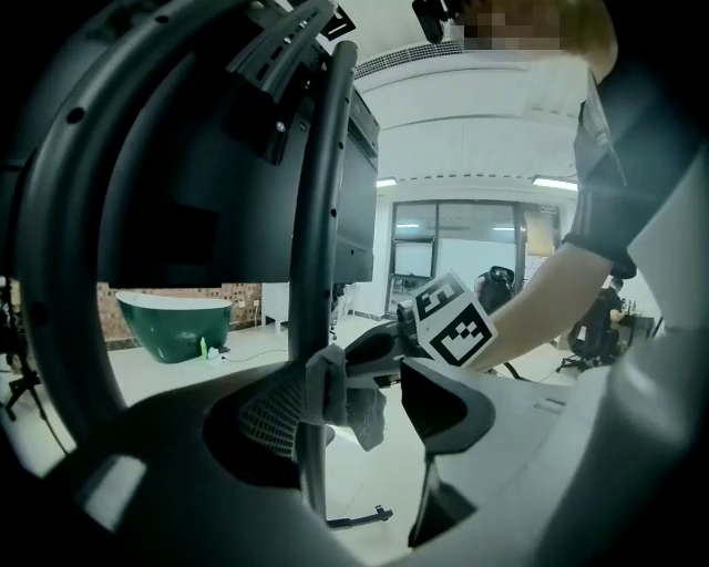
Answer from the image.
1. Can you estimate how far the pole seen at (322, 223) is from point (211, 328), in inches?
82.7in.
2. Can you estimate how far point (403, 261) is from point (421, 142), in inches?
92.7in.
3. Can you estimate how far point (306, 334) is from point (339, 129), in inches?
10.0in.
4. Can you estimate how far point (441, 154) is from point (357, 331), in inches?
129.5in.
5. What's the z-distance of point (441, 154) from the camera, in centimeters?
211.4cm.
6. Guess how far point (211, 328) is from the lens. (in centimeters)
147.5cm.
